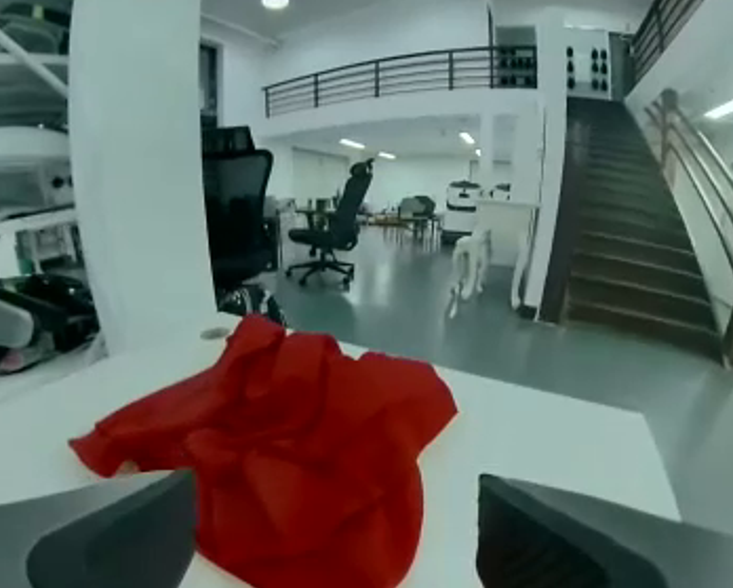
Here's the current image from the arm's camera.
Question: In this image, which is closer: the surface at x=135, y=144 or the surface at x=584, y=173?
Answer: surface at x=135, y=144

Question: Guess how far the surface at x=485, y=367 is from the lens. Give it in meters. Round it.
Answer: 1.5

Question: Depth to the surface at x=114, y=199, please. Give it in meters. Round it.
Answer: 0.5

Question: From where the camera is, is the surface at x=108, y=178 the more distant one compared to the surface at x=348, y=76? Write 1 for yes and 0 for no.
Answer: 0

Question: If you measured straight from the surface at x=485, y=367 to the surface at x=135, y=144 with a ruler, what would you get in meters? Round it.
Answer: 1.6

Question: Where along the depth axis is the surface at x=422, y=306, counting from the camera in meters? Round it.
Answer: 2.3

